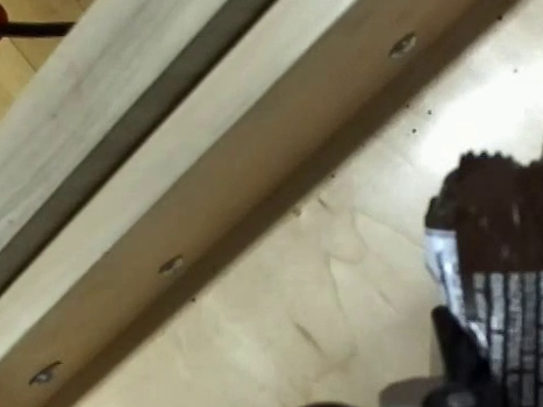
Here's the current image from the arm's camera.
Please identify which of the point at [215, 20] and the drawer wall @ [254, 128] is nearest the camera. The point at [215, 20], by the look of it.
Let me know the depth of the point at [215, 138]. Roughly 18.9 centimeters from the viewpoint.
So how far away from us is the point at [70, 42] in this picture? That's 18.1 centimeters.
depth of the point at [247, 84] About 18.2 centimeters.
From this vantage point, how far off is the point at [216, 34]? It's 17.4 centimeters away.
Can you tell me which is farther away, the point at [168, 326] or the point at [363, 23]? Looks like the point at [168, 326].
